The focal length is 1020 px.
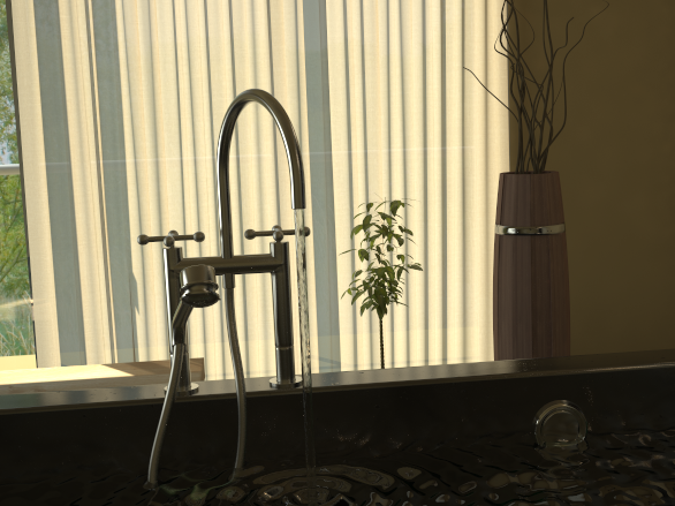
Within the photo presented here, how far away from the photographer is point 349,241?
12.4 ft

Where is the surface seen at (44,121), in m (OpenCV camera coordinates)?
(-1.02, -0.46, 3.63)

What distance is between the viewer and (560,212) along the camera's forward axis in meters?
3.09

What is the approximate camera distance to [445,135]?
147 inches

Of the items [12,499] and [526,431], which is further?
[526,431]

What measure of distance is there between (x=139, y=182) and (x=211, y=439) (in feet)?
7.25

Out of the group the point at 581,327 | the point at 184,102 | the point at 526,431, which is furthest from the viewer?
the point at 581,327

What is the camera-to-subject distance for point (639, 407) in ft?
5.38

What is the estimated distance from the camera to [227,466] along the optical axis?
159 cm

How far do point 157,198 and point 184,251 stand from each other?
21 centimetres

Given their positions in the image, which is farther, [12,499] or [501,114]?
[501,114]

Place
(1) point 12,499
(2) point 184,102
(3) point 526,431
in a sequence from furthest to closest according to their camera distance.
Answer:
(2) point 184,102 → (3) point 526,431 → (1) point 12,499

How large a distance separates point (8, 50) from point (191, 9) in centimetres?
71

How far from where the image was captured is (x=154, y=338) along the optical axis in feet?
12.3

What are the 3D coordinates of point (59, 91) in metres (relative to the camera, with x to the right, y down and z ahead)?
(-0.97, -0.56, 3.61)

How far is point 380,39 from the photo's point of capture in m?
3.69

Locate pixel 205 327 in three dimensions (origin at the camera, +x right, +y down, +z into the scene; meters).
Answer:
(-0.48, 0.27, 3.75)

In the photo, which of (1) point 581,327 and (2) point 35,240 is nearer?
(2) point 35,240

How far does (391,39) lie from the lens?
3.68 metres

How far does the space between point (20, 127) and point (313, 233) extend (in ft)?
3.75

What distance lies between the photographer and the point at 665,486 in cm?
141

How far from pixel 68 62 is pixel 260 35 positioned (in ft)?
2.20

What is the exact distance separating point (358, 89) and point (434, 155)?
1.21 ft
